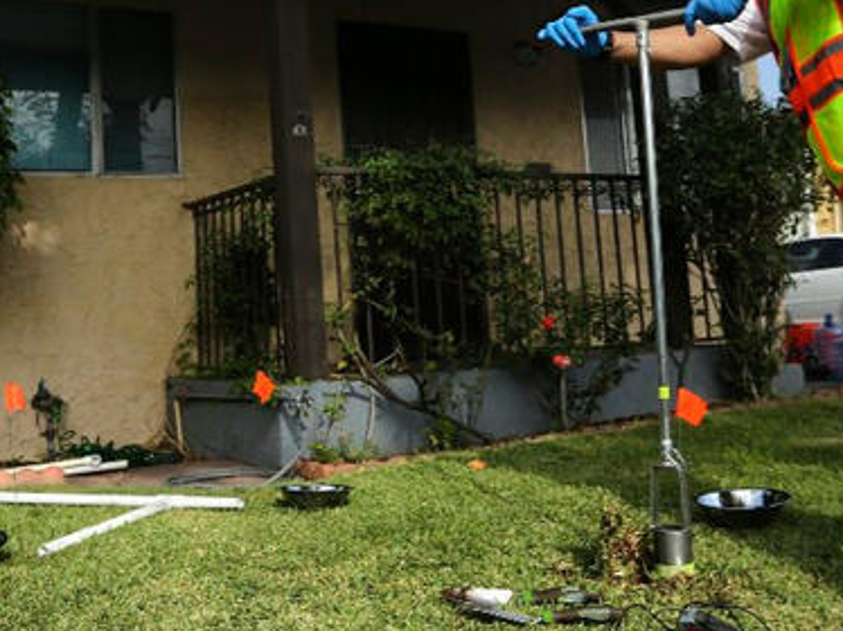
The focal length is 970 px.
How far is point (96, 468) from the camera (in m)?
5.051
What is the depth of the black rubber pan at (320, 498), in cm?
362.3
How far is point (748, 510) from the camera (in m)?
3.012
